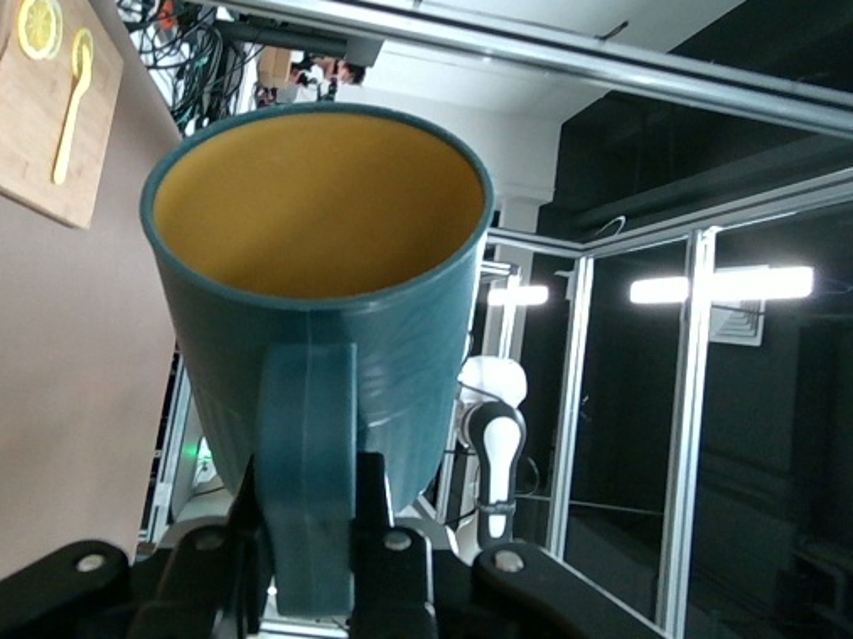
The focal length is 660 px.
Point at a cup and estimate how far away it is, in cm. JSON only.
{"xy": [316, 233], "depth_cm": 20.0}
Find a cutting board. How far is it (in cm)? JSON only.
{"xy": [9, 142], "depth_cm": 60.0}
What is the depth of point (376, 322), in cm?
12.8
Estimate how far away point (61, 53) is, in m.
0.682
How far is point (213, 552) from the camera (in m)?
0.113
